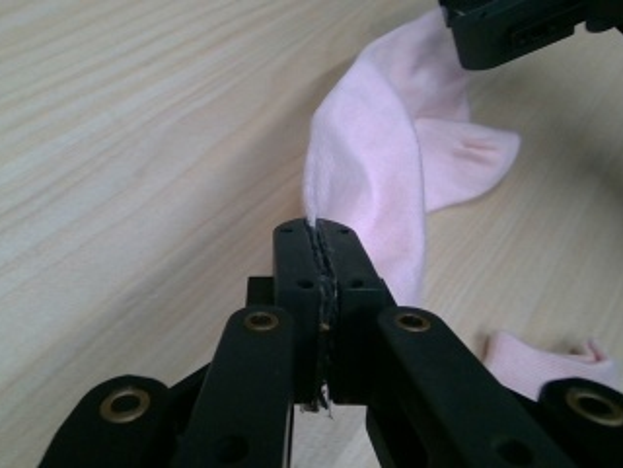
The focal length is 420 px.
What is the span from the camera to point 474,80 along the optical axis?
0.26 meters

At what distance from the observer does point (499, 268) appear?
20.1 centimetres

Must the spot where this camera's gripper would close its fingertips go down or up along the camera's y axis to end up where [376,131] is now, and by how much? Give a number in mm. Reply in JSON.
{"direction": "up", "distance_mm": 42}

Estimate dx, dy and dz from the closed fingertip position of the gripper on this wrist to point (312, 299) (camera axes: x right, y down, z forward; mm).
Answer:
(1, 5, -35)

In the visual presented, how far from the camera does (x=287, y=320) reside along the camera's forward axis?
0.235 feet

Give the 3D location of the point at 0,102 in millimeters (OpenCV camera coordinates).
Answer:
(-108, -46, 137)

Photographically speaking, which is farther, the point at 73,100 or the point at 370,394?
the point at 73,100

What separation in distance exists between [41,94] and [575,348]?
0.803 ft

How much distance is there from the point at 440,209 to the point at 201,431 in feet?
0.56

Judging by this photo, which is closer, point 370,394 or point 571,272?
point 370,394

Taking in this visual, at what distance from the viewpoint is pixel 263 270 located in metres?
0.15

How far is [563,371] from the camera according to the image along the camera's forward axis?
0.18 metres

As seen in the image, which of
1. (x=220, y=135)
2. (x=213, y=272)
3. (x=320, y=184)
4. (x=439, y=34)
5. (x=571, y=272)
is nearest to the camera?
(x=320, y=184)

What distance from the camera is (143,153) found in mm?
152

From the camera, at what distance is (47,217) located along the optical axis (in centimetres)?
12.9

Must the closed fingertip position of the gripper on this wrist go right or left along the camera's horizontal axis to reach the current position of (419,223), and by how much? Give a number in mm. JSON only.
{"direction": "right", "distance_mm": 33}

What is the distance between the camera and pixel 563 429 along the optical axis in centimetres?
5.7

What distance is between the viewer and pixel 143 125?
156 millimetres

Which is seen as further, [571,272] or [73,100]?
[571,272]

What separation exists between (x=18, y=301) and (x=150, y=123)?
0.08m

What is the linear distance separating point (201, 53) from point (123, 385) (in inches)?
6.31

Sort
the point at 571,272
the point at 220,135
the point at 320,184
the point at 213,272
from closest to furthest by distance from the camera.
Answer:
the point at 320,184 < the point at 213,272 < the point at 220,135 < the point at 571,272

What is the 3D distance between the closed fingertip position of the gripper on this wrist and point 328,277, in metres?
0.03

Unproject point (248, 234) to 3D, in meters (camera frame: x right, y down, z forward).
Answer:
(-0.024, 0.000, 0.156)

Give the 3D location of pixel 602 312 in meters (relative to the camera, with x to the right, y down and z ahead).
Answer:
(0.140, 0.038, 0.216)

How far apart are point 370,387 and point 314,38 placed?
7.32 inches

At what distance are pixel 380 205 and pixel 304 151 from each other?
0.197 feet
